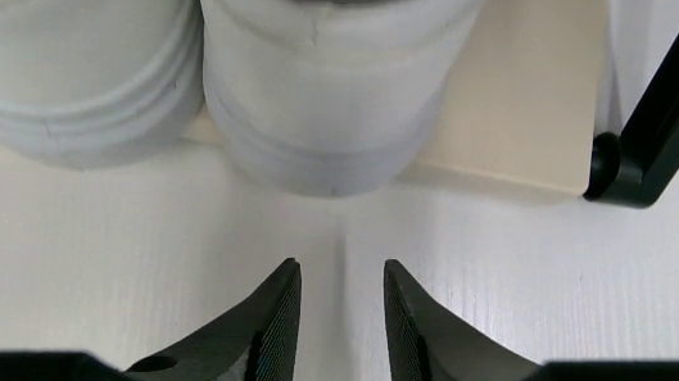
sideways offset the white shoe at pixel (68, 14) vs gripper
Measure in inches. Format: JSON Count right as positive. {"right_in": -2.0}
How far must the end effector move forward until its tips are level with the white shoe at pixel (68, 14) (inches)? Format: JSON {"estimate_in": 0.4}
